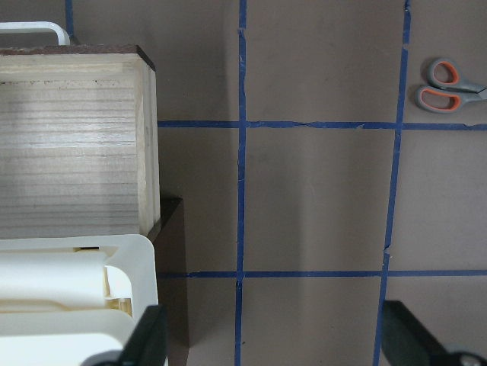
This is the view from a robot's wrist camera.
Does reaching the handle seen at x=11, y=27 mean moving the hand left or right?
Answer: left
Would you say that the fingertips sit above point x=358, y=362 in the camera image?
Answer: yep
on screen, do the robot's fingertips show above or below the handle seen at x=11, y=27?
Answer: below
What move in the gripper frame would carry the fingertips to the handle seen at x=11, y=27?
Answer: left: 10.1 inches, up: 7.7 inches, forward: 9.0 inches
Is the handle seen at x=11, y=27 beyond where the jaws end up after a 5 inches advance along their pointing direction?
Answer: yep
